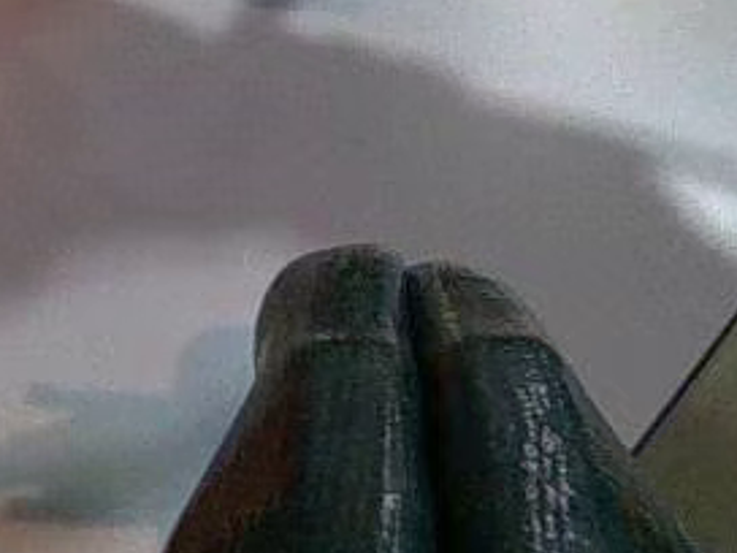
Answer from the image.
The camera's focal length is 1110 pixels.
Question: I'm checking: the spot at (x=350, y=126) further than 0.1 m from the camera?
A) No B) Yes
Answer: B

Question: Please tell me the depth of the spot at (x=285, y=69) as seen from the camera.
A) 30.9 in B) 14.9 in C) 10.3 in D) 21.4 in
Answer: C

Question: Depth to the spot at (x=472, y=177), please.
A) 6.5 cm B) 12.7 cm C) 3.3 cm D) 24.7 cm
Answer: D

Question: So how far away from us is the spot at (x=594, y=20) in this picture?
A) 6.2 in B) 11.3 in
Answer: B

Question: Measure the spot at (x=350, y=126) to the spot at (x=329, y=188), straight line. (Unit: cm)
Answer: 2.0 cm

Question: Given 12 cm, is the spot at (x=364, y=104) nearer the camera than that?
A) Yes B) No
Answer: B

